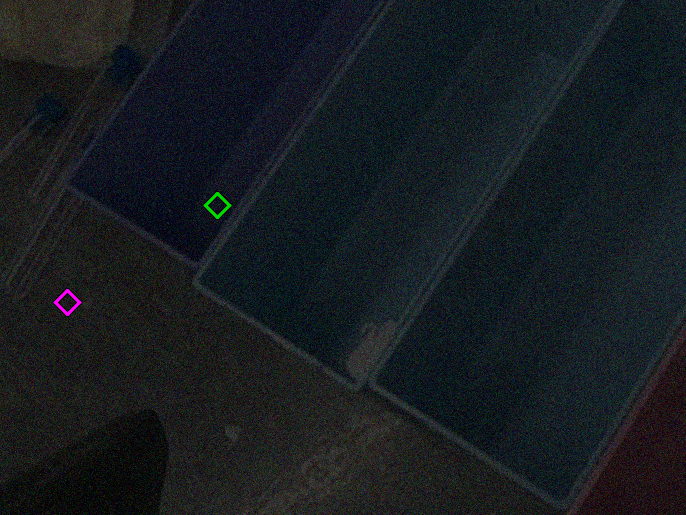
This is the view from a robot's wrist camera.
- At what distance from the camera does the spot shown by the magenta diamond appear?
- 43.3 cm
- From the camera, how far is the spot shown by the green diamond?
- 41.7 cm
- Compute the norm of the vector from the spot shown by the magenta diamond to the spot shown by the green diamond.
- 8.3 cm
